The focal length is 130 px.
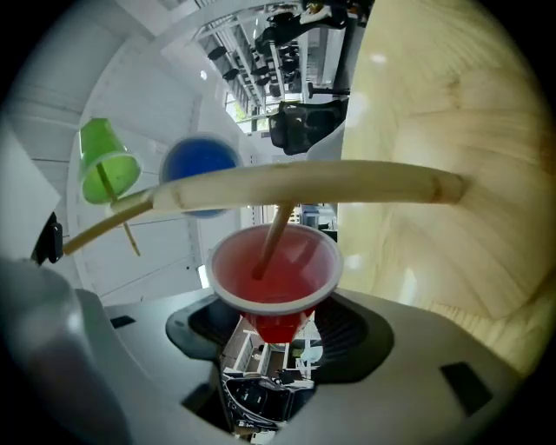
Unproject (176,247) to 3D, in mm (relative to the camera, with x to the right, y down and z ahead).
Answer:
(-1746, 464, 1962)

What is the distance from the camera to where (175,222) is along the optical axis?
1944 millimetres

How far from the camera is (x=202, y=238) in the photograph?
2478 millimetres

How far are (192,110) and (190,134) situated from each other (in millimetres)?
513

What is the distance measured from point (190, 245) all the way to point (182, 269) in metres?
0.493

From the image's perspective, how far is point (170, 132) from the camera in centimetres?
157.3

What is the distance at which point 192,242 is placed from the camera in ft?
7.655

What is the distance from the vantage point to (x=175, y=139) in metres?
1.710

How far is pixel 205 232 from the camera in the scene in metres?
2.477

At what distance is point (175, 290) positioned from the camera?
1.857 meters

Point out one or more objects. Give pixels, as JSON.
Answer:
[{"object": "thick branch", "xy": [304, 183]}, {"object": "red cup", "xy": [273, 275]}]

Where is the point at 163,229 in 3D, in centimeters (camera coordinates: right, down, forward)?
(-179.1, 13.0, 171.3)

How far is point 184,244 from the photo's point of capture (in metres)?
2.140
